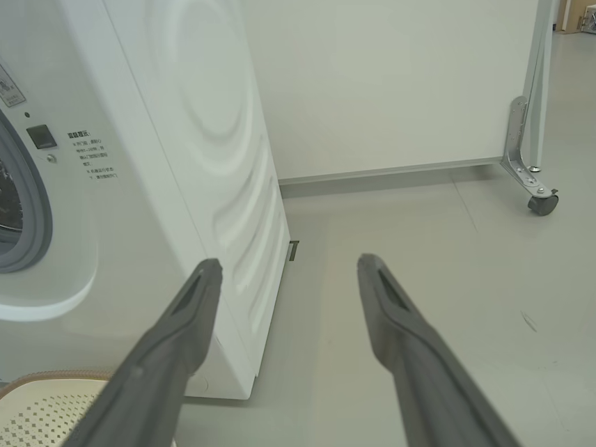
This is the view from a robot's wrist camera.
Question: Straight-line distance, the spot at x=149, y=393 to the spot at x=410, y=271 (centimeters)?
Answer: 72.9 cm

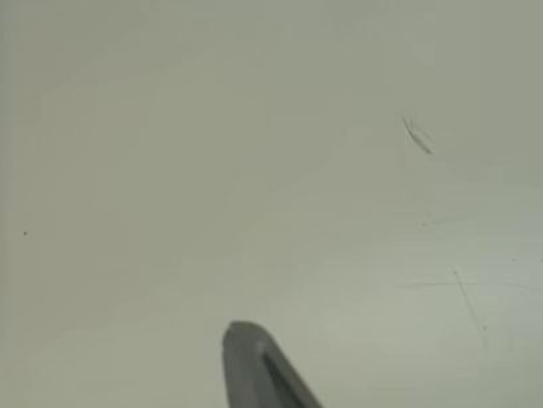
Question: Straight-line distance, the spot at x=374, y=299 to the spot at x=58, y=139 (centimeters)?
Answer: 31.4 cm

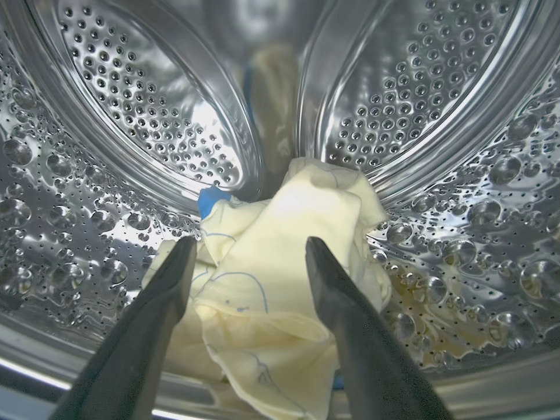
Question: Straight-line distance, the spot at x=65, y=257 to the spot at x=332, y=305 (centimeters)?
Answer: 26.0 cm

